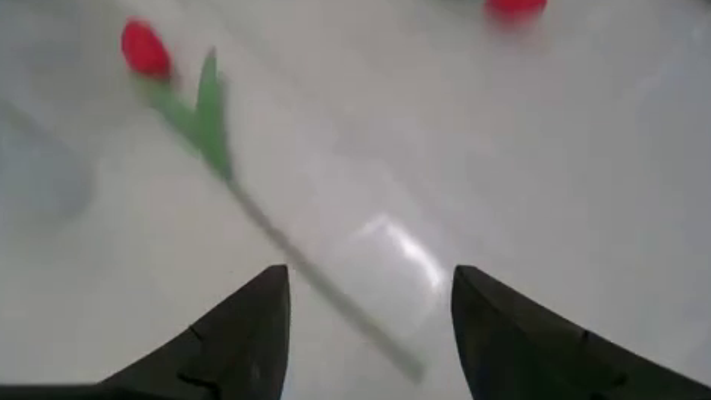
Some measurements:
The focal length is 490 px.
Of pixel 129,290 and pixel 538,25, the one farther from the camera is pixel 538,25.
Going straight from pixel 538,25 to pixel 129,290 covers 0.355 meters.
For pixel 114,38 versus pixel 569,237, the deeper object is pixel 114,38.
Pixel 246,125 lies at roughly 0.363 meters from the camera.
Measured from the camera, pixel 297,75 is 0.376 meters away.
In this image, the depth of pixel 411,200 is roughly 0.333 meters.
